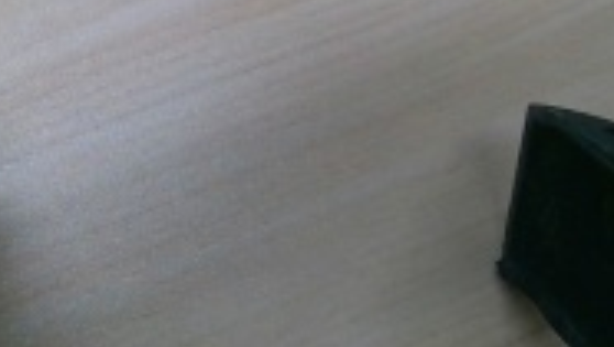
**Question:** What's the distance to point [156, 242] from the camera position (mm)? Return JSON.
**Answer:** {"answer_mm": 100}

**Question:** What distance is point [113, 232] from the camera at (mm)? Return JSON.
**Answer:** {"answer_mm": 100}

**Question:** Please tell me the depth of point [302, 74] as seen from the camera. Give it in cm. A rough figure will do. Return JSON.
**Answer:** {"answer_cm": 11}

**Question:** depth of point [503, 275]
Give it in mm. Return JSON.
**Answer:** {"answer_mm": 108}

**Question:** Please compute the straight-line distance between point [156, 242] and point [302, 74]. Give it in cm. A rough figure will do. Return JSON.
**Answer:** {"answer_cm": 4}

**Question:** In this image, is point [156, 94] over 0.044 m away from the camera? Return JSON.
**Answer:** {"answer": true}

